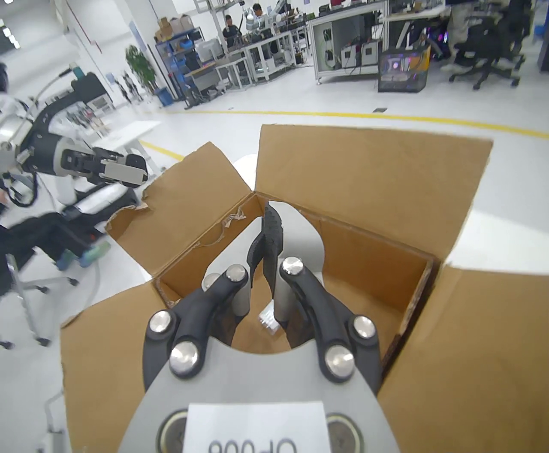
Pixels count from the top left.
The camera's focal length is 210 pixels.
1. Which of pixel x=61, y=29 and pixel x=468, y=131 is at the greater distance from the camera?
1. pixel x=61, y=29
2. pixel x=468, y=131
1
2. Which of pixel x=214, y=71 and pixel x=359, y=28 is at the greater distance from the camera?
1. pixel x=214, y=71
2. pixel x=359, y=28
1
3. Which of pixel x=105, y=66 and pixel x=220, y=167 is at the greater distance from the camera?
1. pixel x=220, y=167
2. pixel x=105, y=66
2
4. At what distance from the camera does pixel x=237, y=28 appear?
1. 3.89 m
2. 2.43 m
1
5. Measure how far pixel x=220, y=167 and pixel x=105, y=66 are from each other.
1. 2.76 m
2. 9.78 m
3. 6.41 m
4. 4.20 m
3
